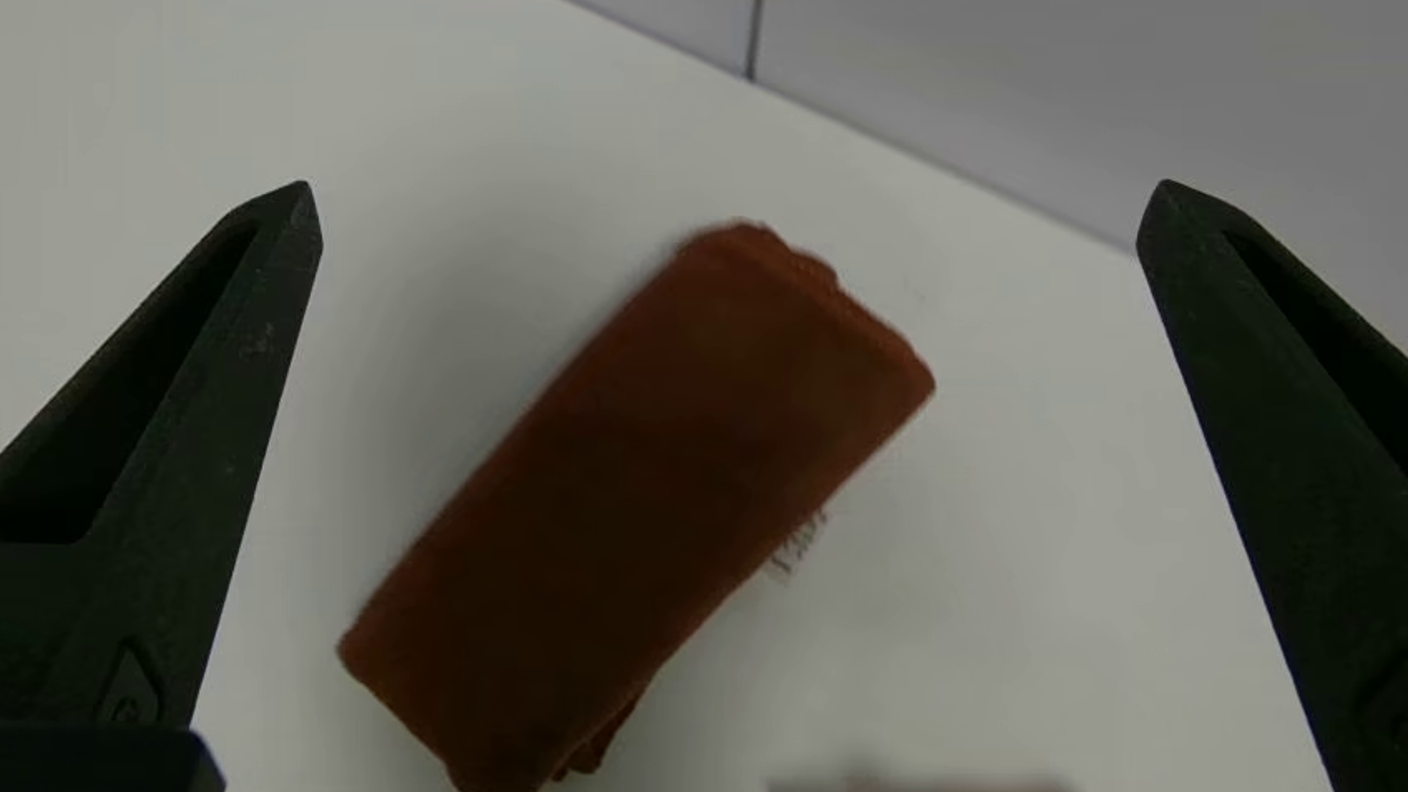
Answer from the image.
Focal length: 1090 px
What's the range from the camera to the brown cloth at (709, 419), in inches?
Approximately 14.1 in.
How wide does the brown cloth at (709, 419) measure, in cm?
My estimate is 8.8 cm.
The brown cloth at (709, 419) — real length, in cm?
Best guess, 19.4 cm.
